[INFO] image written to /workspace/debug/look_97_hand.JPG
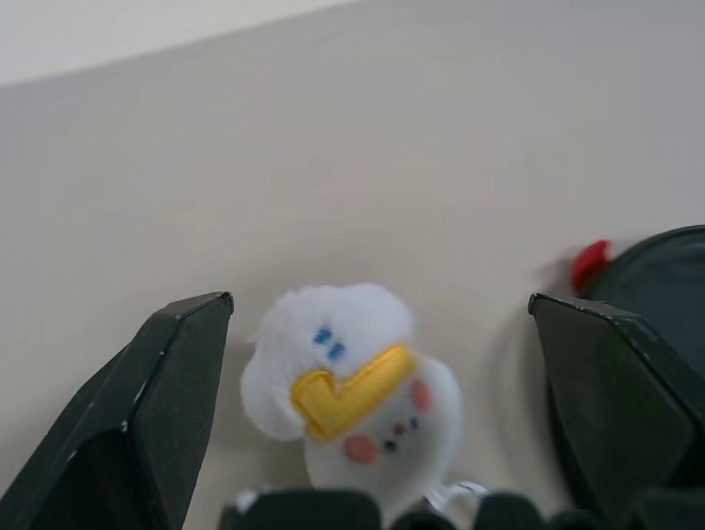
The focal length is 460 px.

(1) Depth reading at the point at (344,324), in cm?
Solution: 12.7 cm
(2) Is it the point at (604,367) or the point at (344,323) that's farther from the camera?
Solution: the point at (344,323)
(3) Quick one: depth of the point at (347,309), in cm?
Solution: 13.0 cm
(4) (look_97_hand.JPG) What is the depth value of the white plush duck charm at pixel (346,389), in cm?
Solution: 12.0 cm
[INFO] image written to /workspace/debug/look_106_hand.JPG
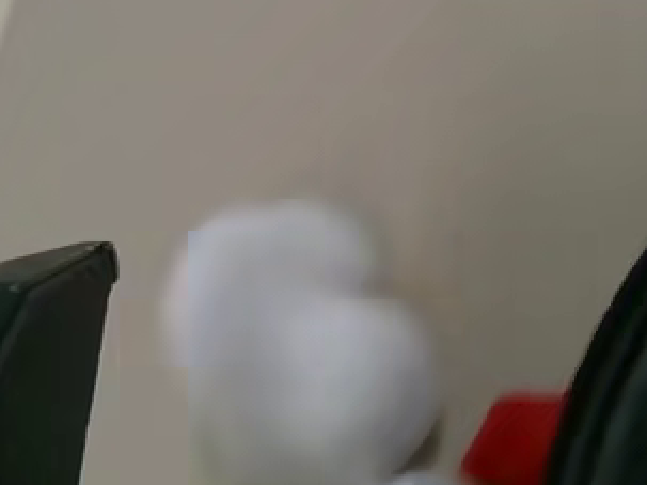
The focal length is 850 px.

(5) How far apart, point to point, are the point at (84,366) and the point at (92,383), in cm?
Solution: 0.5 cm
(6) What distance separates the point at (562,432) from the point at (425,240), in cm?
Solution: 5.7 cm
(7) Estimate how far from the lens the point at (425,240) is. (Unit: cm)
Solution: 19.3 cm
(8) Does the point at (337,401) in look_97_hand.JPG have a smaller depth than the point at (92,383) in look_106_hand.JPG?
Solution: nope
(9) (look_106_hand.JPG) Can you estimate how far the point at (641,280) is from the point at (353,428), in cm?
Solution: 6.8 cm
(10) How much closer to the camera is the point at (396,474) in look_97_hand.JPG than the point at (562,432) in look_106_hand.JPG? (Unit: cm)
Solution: 3.4 cm
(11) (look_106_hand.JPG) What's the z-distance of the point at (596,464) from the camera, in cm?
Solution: 14.7 cm
